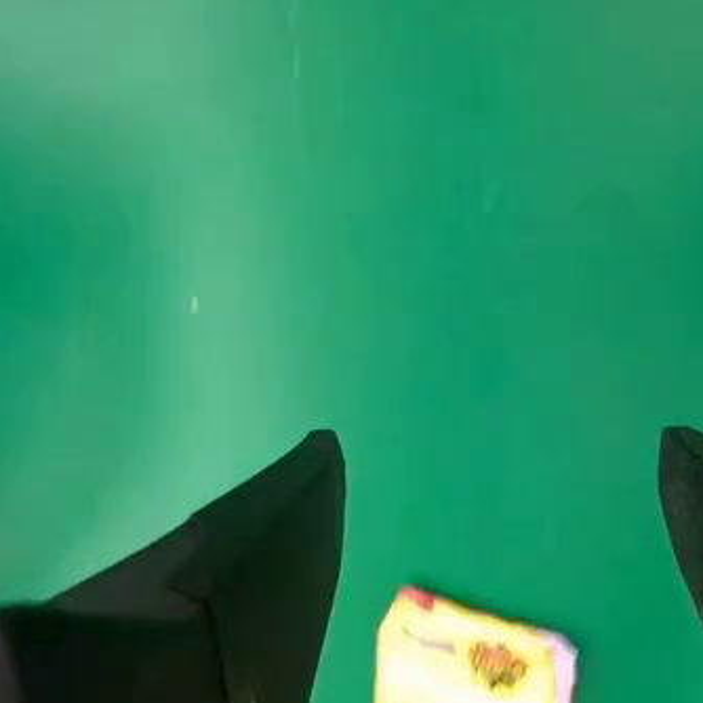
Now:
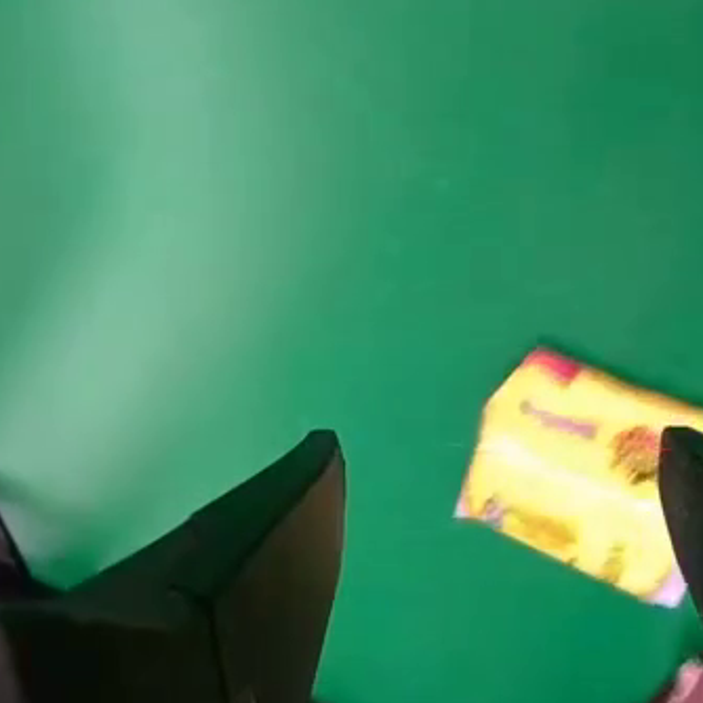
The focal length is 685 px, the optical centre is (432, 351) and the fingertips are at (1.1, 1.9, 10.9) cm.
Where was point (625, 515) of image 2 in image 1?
out of view
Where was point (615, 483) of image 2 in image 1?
[478, 689]
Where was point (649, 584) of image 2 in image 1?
out of view
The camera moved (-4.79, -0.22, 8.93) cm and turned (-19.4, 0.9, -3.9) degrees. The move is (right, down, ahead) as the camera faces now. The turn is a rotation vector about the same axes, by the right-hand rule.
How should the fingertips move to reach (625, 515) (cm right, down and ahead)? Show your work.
Match in image 1: out of view, so can't triangulate
Estimated depth ≈ 21.2 cm
Right of the camera = (x - centre x) * depth / focal length = (625 - 432) * 21.2 / 685 = 6.0 cm
Down from the camera = (y - centre y) * depth / focal length = (515 - 351) * 21.2 / 685 = 5.1 cm
Offset = (right, down, depth) - fingertips = (6.0, 5.1, 21.2) - (1.1, 1.9, 10.9) = (4.9, 3.2, 10.3) cm
Would the fingertips close on that exact spot? no
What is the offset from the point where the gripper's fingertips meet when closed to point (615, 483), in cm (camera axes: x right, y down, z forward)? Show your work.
Match in image 1: (478, 689)
Lens distortion: small
Without the rotation = (478, 689) rotated by (19.4, -0.9, 3.9) degrees = (450, 435)
Shift in x = 450 - 615 = -165 px
Pixels from centre = 450 - 432 = 18 px
Depth = (focal length * move right - pixels from centre * move ahead) / shift = (685 * (-4.79) - 18 * 8.93) / (-165) = (-3281.15 - 160.74) / (-165) = -3441.89 / (-165) = 20.9 cm
Right of the camera = (x - centre x) * depth / focal length = (615 - 432) * 20.9 / 685 = 5.6 cm
Down from the camera = (y - centre y) * depth / focal length = (483 - 351) * 20.9 / 685 = 4.0 cm
Offset = (right, down, depth) - fingertips = (5.6, 4.0, 20.9) - (1.1, 1.9, 10.9) = (4.5, 2.1, 10.0) cm
Would the fingertips close on that exact spot? no
